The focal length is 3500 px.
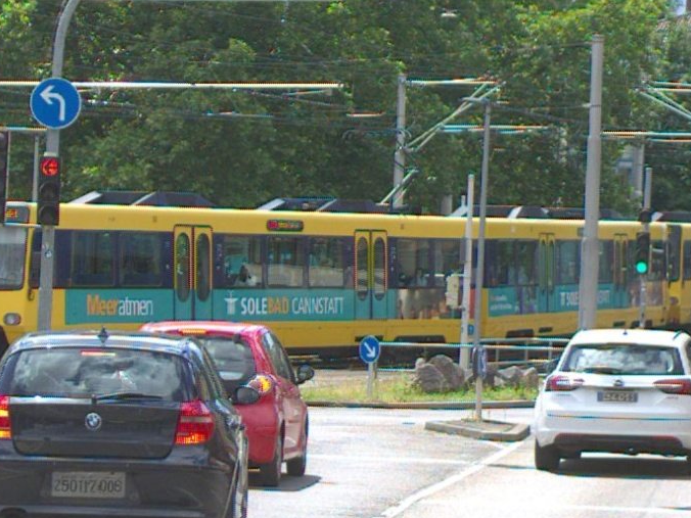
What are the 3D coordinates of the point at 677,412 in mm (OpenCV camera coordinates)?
(3338, 1537, 35333)

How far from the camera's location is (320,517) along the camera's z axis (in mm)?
26790

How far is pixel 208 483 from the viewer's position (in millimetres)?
20899

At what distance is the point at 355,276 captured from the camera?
261 feet

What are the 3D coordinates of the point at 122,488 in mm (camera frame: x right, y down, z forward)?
(-1331, 1360, 20830)

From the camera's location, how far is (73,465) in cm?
2079

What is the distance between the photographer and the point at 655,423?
116 feet

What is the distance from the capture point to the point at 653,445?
36.3 meters

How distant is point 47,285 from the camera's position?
229 ft

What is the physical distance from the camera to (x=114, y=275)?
2787 inches

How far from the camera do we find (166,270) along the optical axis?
241 feet
